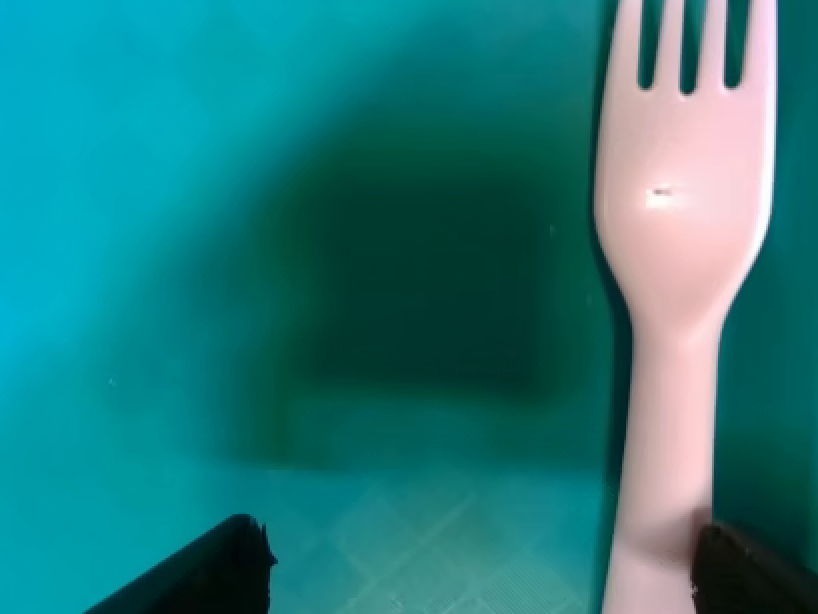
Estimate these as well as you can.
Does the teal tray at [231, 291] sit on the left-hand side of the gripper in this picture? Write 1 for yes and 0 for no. 1
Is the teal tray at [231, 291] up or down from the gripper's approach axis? up
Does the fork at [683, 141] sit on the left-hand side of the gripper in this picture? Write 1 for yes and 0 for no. 0
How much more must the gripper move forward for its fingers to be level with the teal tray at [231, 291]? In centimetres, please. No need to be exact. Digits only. 3
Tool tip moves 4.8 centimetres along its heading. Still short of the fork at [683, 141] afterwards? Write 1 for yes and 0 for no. 0
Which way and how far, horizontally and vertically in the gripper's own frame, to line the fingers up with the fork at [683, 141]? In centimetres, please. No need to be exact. right: 3, then up: 5
